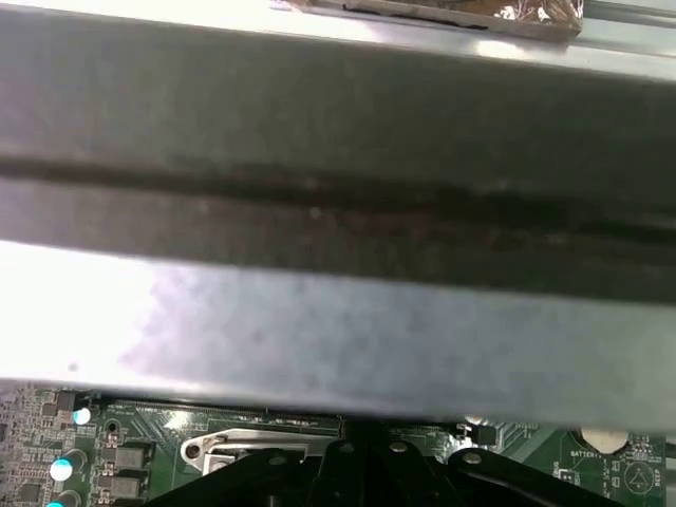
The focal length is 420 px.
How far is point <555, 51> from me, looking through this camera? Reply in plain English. Looking through the camera, point <555, 51> is about 0.212 m away.
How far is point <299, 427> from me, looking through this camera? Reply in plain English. Looking through the camera, point <299, 427> is about 0.162 m away.
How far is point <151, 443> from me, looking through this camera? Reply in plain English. Looking through the camera, point <151, 443> is about 0.160 m away.
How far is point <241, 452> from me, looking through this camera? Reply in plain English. Looking through the camera, point <241, 452> is about 0.158 m away.
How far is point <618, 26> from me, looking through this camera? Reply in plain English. Looking through the camera, point <618, 26> is about 0.216 m away.
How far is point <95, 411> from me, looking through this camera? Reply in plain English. Looking through the camera, point <95, 411> is about 0.157 m away.
